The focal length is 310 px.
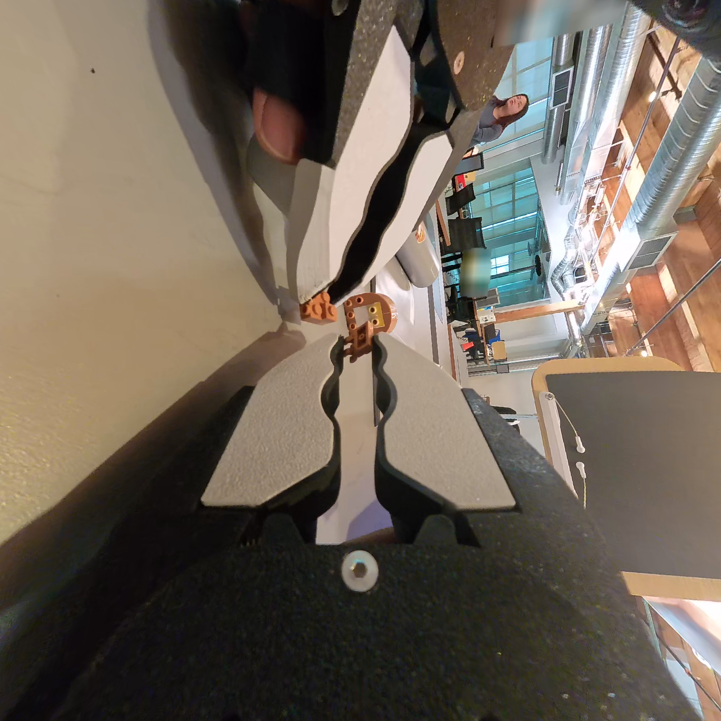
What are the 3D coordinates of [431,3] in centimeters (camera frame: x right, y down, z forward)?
(2.1, -10.5, 9.0)

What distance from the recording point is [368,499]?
0.204m

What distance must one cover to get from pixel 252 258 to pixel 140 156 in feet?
0.158

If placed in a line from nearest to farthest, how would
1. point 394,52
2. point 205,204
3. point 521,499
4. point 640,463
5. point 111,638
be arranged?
point 111,638 < point 521,499 < point 394,52 < point 205,204 < point 640,463

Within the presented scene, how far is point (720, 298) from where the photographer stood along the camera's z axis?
3.539 meters

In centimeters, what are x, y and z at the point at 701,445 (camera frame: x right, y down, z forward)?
(50.5, 12.7, 45.9)

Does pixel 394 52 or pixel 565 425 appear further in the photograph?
pixel 565 425

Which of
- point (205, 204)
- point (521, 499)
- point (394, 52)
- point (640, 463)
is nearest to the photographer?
point (521, 499)

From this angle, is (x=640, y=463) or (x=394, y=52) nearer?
(x=394, y=52)

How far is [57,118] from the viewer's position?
0.075 meters

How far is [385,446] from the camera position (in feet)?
0.250

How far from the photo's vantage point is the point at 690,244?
3779 millimetres

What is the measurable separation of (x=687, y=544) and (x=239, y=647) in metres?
0.621

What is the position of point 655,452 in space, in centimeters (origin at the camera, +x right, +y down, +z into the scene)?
(44.2, 13.8, 46.3)

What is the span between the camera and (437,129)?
0.431 feet

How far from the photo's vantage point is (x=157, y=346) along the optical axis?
90 mm

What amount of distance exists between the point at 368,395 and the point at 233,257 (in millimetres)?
138

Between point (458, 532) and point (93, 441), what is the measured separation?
0.085 m

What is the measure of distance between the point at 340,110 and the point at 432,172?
6.7 cm

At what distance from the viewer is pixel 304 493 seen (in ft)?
0.220

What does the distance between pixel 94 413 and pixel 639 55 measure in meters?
6.078

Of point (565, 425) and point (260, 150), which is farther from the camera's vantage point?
point (565, 425)

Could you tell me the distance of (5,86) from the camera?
6.7 cm
